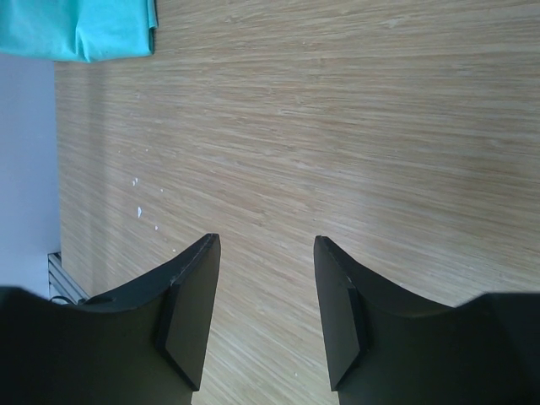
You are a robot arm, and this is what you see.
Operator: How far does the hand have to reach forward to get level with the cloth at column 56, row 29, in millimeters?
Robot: 350 millimeters
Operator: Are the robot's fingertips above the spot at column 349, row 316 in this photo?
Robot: yes
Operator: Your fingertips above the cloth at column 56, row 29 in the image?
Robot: no
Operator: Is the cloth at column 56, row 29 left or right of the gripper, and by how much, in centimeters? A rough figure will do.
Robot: left: 27 centimeters
